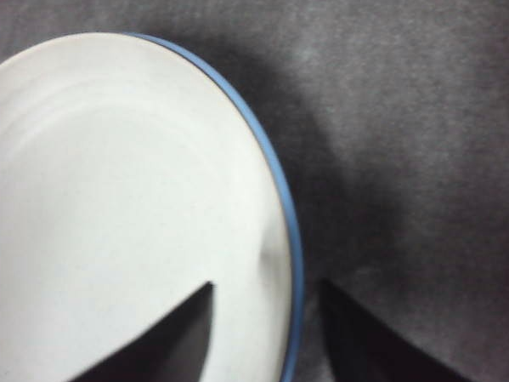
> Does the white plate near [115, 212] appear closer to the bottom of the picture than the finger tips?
no
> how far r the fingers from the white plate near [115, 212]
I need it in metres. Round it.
0.09
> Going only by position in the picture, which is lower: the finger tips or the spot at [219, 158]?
the finger tips
